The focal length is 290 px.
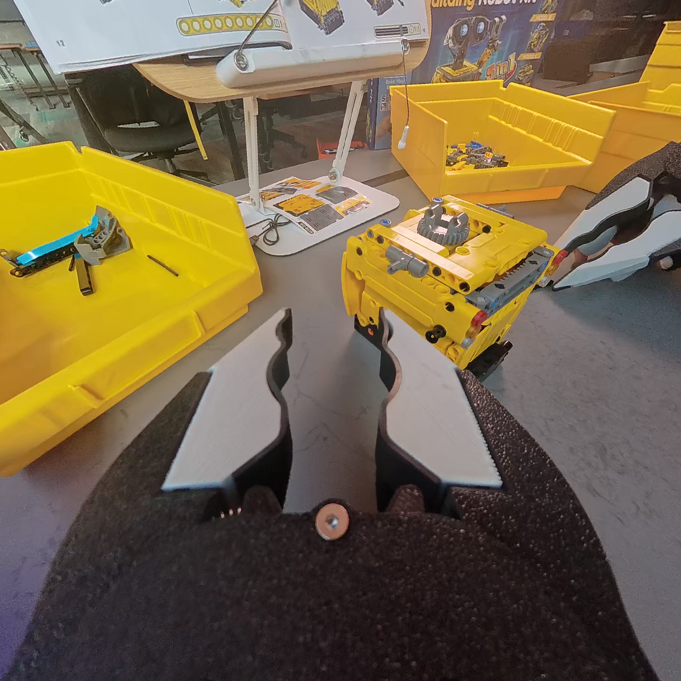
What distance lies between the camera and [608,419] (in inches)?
7.65

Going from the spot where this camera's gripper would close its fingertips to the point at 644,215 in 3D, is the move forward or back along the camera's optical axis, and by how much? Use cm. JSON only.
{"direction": "forward", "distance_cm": 10.6}

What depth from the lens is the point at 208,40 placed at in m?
0.217

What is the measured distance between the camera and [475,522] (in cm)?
5.6

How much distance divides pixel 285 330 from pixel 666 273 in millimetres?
408

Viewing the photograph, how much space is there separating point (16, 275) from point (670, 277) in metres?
0.677

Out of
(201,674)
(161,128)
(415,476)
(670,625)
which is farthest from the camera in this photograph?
(161,128)

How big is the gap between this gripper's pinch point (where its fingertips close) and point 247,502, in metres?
0.107

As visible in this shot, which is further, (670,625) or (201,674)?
(670,625)

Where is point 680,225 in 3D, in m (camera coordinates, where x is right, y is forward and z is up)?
(0.266, 0.223, 0.090)

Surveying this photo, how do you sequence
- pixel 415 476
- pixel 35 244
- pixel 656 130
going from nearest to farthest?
pixel 415 476 < pixel 35 244 < pixel 656 130

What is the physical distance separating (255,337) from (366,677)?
0.307ft

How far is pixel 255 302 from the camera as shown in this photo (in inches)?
11.24

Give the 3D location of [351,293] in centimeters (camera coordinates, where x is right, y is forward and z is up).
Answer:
(0.8, 20.5, 3.4)

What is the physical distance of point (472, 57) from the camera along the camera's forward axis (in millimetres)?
514

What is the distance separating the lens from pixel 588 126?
373mm

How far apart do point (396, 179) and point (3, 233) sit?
51.8 centimetres

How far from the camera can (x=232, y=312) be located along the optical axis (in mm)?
236

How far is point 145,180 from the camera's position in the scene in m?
0.261

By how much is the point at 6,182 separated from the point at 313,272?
0.322 metres

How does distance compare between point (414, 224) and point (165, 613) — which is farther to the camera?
point (414, 224)

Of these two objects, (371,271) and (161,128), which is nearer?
(371,271)

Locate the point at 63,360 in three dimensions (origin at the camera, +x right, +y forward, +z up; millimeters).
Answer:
(-224, 231, -16)

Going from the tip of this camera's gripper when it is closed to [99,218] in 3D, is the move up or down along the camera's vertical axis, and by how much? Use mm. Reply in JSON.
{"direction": "up", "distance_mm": 134}

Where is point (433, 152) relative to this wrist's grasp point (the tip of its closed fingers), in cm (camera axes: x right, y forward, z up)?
(12.3, 22.5, 23.4)

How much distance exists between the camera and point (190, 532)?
0.052 meters

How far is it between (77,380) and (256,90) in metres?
0.275
